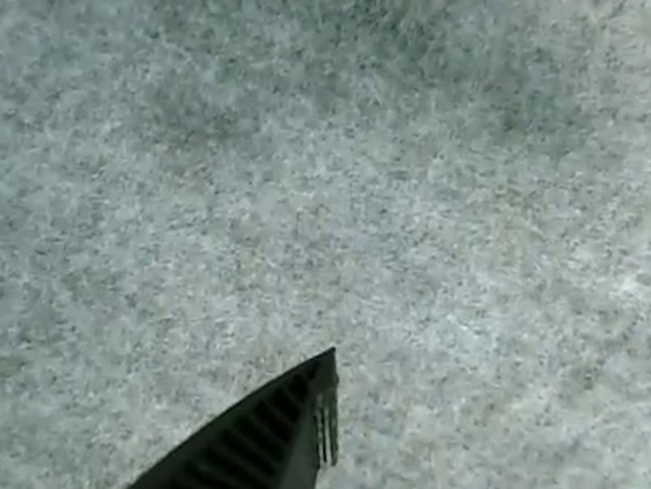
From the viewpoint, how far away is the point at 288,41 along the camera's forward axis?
0.527 ft

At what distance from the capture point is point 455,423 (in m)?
0.168

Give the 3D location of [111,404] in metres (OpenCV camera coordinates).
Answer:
(-0.050, 0.038, 0.174)

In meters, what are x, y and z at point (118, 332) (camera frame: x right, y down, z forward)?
(-0.048, 0.020, 0.172)

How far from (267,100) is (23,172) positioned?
0.057 m

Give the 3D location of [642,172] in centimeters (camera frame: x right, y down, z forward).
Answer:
(7.0, -1.6, 15.7)

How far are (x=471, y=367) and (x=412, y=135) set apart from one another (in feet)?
0.180

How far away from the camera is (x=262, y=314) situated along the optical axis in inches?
6.63

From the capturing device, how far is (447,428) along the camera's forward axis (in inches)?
6.61

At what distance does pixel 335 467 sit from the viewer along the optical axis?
0.172m

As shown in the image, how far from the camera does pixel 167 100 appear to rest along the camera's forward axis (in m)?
0.164

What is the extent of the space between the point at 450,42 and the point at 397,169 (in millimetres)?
29

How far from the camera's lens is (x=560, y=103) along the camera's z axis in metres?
0.157

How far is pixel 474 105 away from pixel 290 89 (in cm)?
4.1

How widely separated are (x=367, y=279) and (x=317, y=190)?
2.3 cm

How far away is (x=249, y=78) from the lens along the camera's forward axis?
0.162 meters

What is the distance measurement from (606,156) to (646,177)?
1.0cm

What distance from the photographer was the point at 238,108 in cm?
16.3
